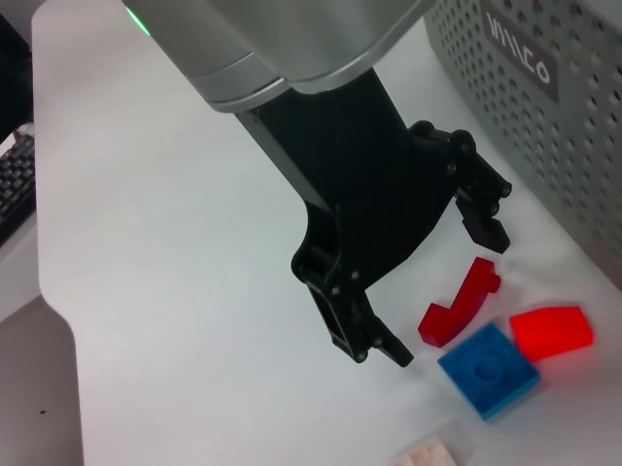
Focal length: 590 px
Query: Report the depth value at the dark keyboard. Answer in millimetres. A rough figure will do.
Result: 781 mm
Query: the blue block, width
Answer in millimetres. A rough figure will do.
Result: 30 mm
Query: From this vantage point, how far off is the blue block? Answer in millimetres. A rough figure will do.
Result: 263 mm
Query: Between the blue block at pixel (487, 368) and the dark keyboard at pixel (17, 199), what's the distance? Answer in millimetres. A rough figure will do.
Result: 707 mm
